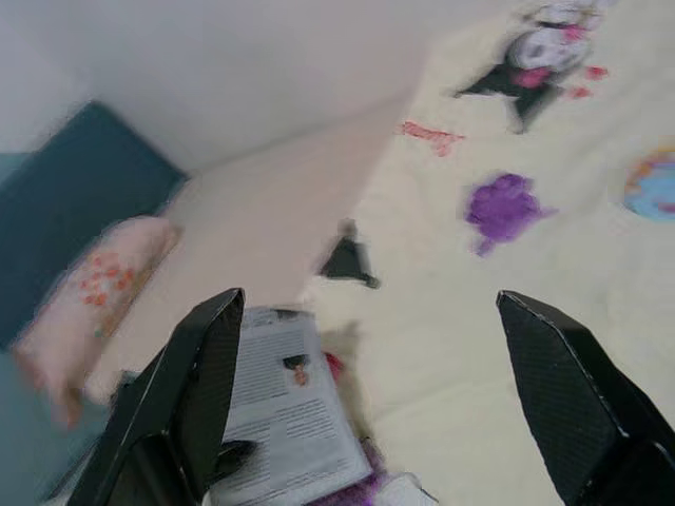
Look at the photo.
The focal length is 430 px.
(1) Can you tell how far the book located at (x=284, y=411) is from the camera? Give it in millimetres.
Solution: I'd estimate 405 mm.
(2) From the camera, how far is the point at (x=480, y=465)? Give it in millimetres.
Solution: That's 353 mm.
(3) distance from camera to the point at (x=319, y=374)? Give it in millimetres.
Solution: The depth is 448 mm.
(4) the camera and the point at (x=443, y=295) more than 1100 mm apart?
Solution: No
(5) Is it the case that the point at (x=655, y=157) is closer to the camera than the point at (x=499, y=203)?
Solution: Yes
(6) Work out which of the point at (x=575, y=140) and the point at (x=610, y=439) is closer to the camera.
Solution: The nearer one is the point at (x=610, y=439).
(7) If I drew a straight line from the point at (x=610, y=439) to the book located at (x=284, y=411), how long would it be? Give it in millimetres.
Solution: Around 372 mm.
